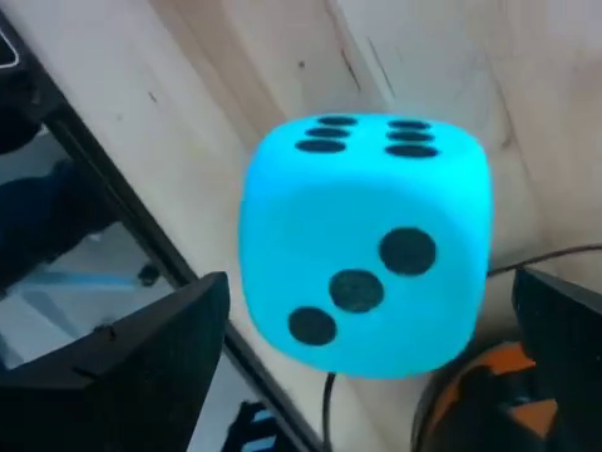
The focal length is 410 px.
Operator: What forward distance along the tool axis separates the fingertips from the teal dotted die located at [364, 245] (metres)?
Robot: 0.018
